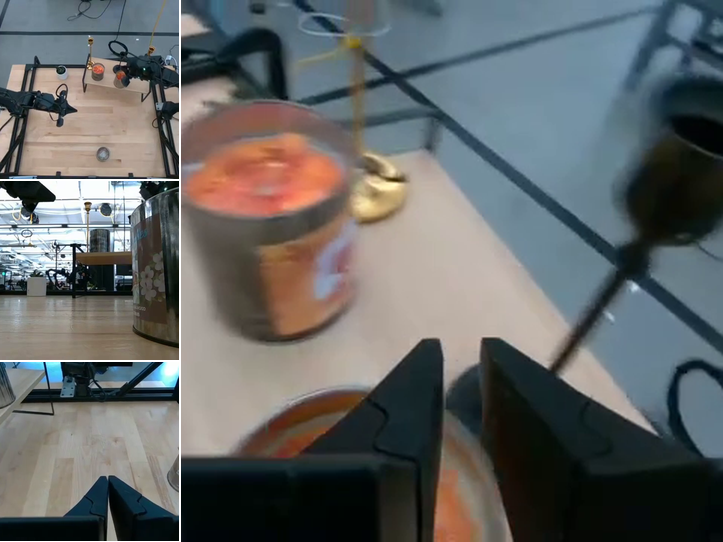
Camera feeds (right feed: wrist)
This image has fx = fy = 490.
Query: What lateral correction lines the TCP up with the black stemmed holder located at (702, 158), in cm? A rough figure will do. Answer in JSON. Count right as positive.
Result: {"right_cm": 5}
